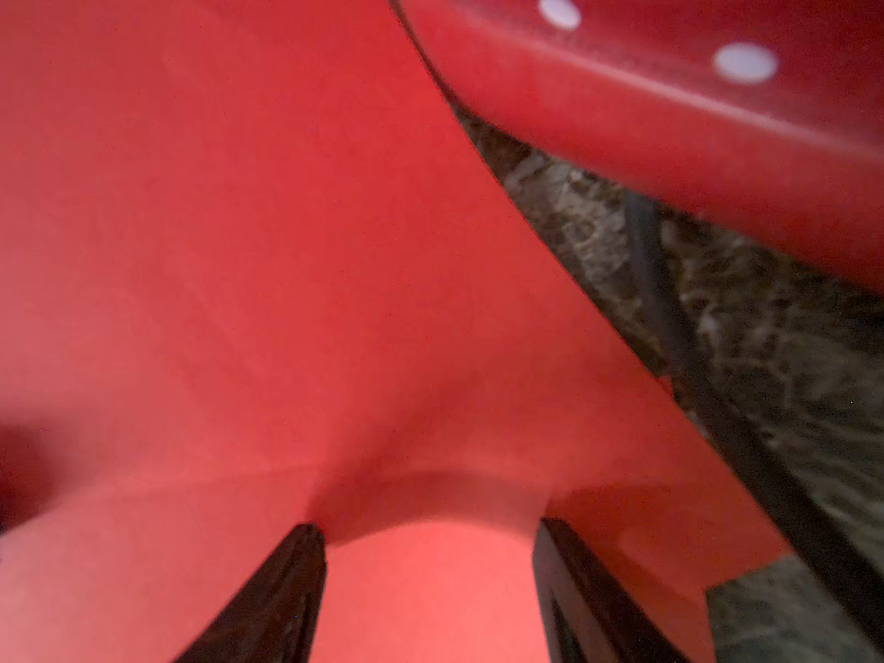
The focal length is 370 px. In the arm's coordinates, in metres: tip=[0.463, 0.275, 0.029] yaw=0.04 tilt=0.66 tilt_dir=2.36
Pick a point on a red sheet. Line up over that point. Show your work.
Red sheet: at (246, 319)
Going straight down, the gripper lands at: (431, 541)
Offset right in the picture: about -0.040 m
Offset up in the picture: about 0.053 m
Picture right, in the arm's axes = (cos(yaw), sin(yaw)) = (cos(0.04), sin(0.04)) = (0.999, 0.040)
Picture up, in the arm's axes = (-sin(yaw), cos(yaw)) = (-0.040, 0.999)
Move = offset right * picture right + offset up * picture up = -0.040 * (0.999, 0.040) + 0.053 * (-0.040, 0.999) = (-0.042, 0.051) m
Target = tip + move = (0.463, 0.275) + (-0.042, 0.051) = (0.421, 0.326) m
Distance to move = sqrt((-0.042)^2 + 0.051^2) = 0.066 m
Lined up already (within 0.02 m)? 0.066 >= 0.02, so no
